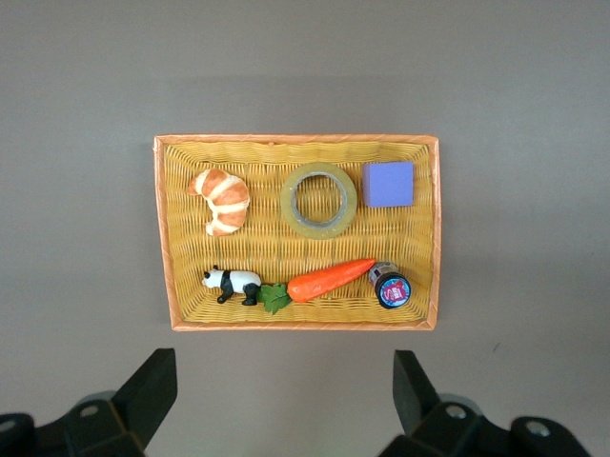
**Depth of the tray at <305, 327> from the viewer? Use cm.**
54.6 cm

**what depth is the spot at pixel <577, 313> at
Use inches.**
24.3 in

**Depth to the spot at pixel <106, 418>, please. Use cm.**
10.4 cm

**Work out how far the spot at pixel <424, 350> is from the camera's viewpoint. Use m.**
0.626 m

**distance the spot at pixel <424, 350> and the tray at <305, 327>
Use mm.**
226 mm

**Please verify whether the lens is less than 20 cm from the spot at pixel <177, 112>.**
no

